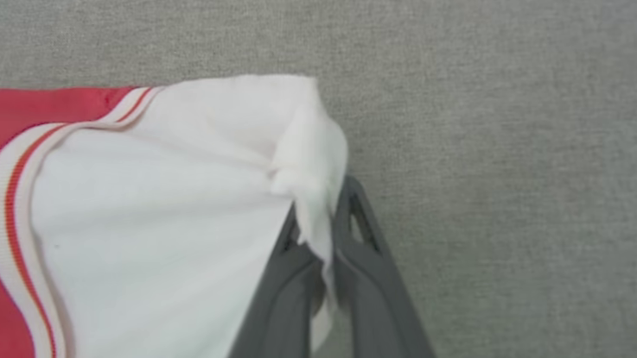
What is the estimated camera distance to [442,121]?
0.555 feet

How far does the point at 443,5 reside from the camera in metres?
0.183

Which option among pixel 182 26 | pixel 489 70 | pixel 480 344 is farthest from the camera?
pixel 182 26

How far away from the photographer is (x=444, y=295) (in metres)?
0.154

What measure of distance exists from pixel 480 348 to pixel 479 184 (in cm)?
6.0

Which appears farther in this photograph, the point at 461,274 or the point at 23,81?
the point at 23,81

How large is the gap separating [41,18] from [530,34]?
0.765 feet

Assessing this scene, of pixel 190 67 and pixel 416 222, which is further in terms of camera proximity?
pixel 190 67

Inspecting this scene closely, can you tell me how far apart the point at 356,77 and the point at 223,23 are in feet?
0.223

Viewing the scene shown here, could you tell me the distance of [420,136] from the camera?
169 mm

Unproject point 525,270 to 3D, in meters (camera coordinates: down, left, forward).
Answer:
(0.033, -0.075, 0.153)

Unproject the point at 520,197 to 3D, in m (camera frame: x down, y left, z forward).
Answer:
(0.007, -0.077, 0.159)

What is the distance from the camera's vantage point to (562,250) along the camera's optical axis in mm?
153

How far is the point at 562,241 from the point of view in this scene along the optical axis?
0.153 m

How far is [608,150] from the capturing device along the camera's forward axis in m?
0.160

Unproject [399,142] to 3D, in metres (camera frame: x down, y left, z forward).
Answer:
(-0.015, -0.033, 0.169)

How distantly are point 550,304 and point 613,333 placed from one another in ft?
0.076

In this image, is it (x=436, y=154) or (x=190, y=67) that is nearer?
(x=436, y=154)

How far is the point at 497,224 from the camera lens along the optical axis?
0.157 m

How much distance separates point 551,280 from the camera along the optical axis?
0.151 meters

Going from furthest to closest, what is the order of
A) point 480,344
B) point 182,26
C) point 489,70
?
point 182,26 → point 489,70 → point 480,344

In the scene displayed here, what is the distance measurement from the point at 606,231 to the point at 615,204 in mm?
11

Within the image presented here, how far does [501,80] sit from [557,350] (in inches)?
4.12
